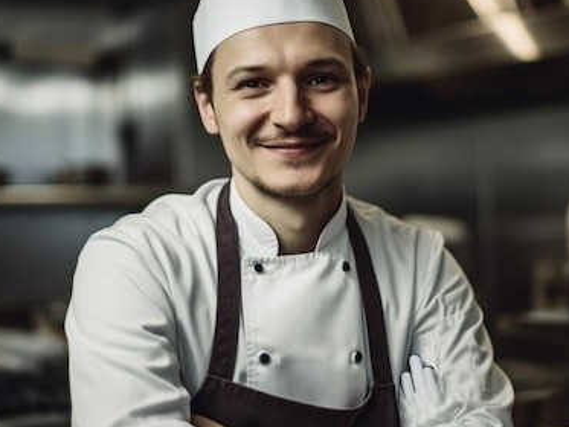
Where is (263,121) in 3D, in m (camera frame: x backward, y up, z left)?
(-1.76, 0.15, 0.04)

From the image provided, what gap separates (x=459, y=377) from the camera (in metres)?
1.86

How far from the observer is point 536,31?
350cm

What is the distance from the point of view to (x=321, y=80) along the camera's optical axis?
1.79 metres

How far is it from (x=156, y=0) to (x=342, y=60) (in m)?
3.02

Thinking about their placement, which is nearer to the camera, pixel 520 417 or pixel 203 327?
pixel 203 327

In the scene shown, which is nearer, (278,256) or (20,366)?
(278,256)

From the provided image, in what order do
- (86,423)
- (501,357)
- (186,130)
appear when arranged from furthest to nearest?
(186,130) > (501,357) > (86,423)

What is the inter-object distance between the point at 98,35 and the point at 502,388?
3.52 metres

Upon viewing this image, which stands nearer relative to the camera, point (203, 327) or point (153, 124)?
point (203, 327)

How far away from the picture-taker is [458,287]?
1971mm

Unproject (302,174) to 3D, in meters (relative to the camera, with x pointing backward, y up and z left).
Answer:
(-1.77, 0.07, -0.03)

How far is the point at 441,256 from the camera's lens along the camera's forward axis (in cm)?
200

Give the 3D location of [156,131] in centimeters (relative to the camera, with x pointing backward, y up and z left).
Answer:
(-466, 36, 56)

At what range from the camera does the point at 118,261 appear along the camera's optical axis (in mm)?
1768

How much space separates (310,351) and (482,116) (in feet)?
10.1

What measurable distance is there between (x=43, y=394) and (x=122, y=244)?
1.68 metres

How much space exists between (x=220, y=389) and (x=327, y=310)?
24 cm

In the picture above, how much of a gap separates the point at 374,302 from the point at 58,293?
3.07 metres

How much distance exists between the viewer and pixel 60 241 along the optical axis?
4.75 m

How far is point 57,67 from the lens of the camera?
487 cm

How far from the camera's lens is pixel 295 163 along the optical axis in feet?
5.80

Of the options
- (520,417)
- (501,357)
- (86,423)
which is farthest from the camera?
(501,357)
